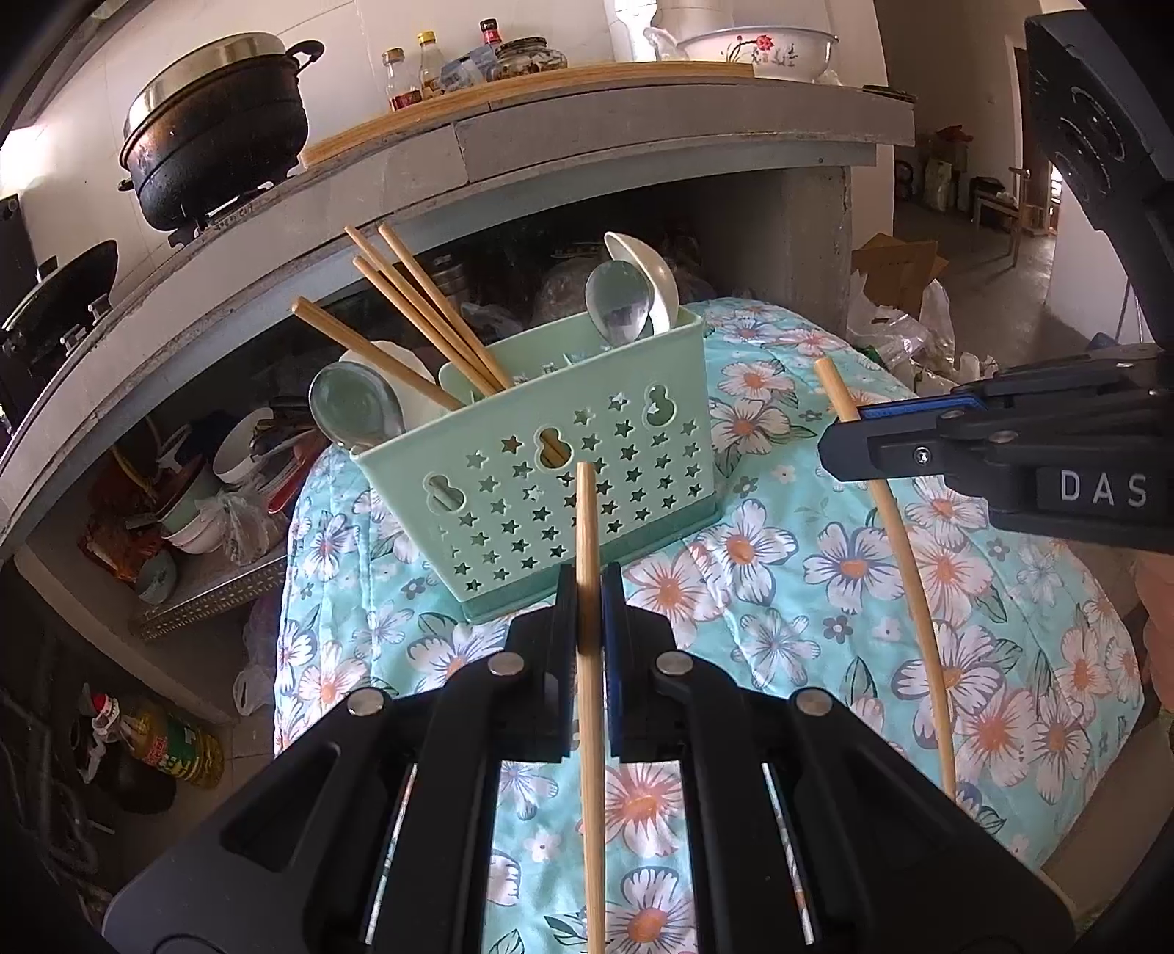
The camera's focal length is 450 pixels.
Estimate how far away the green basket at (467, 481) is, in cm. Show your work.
Actual span ≈ 17.5 cm
Opposite edges: (400, 522), (706, 389)
Span in the image = sqrt((706 - 400)^2 + (522 - 389)^2) = 334 px
Distance = focal length * actual span / span in the image = 450 * 17.5 / 334 = 23.6 cm
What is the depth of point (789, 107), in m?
0.330
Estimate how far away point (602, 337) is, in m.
0.260
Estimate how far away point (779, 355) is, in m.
0.403
